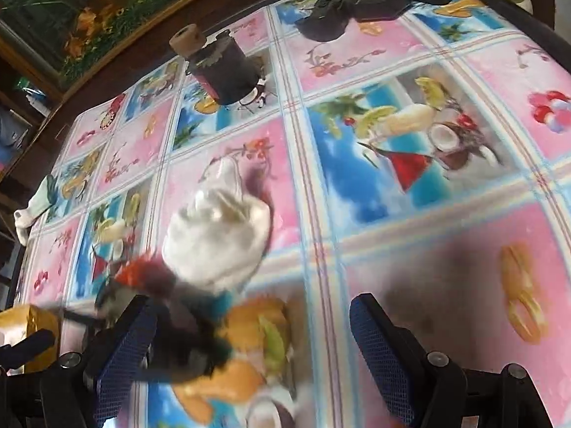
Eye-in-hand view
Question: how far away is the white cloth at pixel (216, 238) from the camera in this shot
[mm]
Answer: approx. 177 millimetres

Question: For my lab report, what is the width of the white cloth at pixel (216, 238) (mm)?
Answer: approx. 57 millimetres

